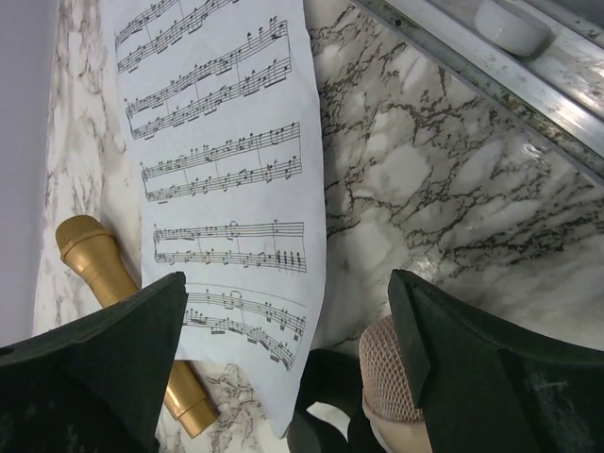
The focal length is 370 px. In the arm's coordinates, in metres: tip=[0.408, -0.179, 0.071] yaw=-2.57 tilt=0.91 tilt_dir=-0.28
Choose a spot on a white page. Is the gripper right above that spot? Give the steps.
White page: at (221, 125)
Going straight down, the gripper lands at: (362, 247)
Gap right in the image ≈ -0.103 m
Gap up in the image ≈ 0.065 m
Image right, in the arm's axes = (cos(yaw), sin(yaw)) = (cos(-2.57), sin(-2.57)) = (-0.841, -0.541)
Image up, in the arm's axes = (-sin(yaw), cos(yaw)) = (0.541, -0.841)
Move = gap right × image right + gap up × image up = -0.103 × (-0.841, -0.541) + 0.065 × (0.541, -0.841) = (0.122, 0.001) m
New position = tip + move = (0.408, -0.179) + (0.122, 0.001) = (0.530, -0.178) m
Length of the move = √(0.122² + 0.001²) = 0.122 m
Lined up (within 0.02 m)? 0.122 ≥ 0.02, so no
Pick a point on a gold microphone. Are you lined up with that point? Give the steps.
Gold microphone: at (89, 249)
Going straight down, the gripper lands at: (362, 247)
Gap right in the image ≈ -0.267 m
Gap up in the image ≈ -0.040 m
Image right, in the arm's axes = (cos(yaw), sin(yaw)) = (cos(-2.57), sin(-2.57)) = (-0.841, -0.541)
Image up, in the arm's axes = (-sin(yaw), cos(yaw)) = (0.541, -0.841)
Move = gap right × image right + gap up × image up = -0.267 × (-0.841, -0.541) + (-0.040) × (0.541, -0.841) = (0.203, 0.178) m
New position = tip + move = (0.408, -0.179) + (0.203, 0.178) = (0.611, -0.001) m
Length of the move = √(0.203² + 0.178²) = 0.270 m
Lined up (within 0.02 m)? 0.270 ≥ 0.02, so no
